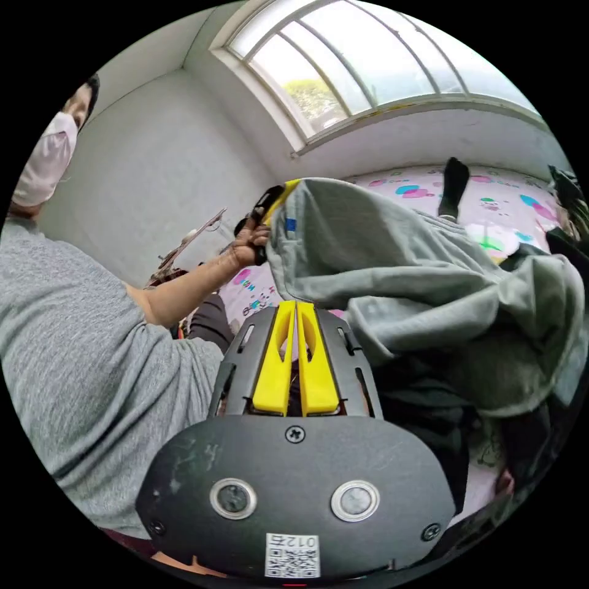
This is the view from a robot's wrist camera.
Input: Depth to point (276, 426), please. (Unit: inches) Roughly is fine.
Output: Approx. 2 inches
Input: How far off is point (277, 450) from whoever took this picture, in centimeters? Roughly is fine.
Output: Approx. 4 centimeters
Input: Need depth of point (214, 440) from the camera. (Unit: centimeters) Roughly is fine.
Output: Approx. 4 centimeters
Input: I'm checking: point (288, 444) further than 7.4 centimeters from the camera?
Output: No
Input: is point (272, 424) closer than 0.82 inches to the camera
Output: No
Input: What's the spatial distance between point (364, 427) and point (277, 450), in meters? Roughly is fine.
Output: Approx. 0.03 meters
